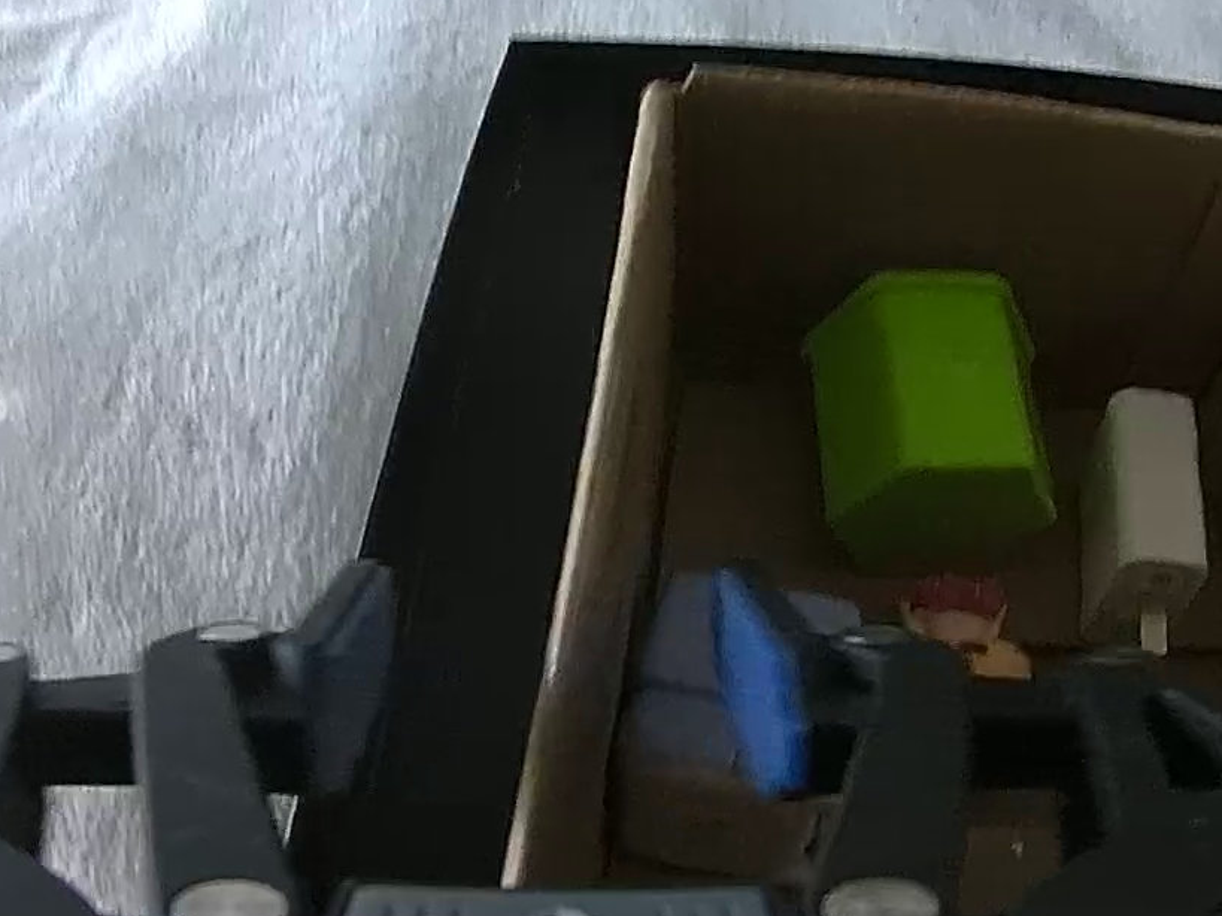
Operator: To get the green block seen at [928, 433] over to the cardboard box seen at [1219, 264], would it have to go right or left in the image?
A) left
B) right
Robot: B
Operator: If you use the white charger as a reference, is the green block seen at [928, 433] on the left or the right in the photo?
A) left
B) right
Robot: A
Operator: On the screen, to get to the cardboard box seen at [1219, 264], which vertical direction does the white charger need to take?
A) up
B) down
Robot: A
Operator: Which direction in the image, down or up, should the green block seen at [928, 433] be moved toward the cardboard box seen at [1219, 264]?
A) down
B) up
Robot: B
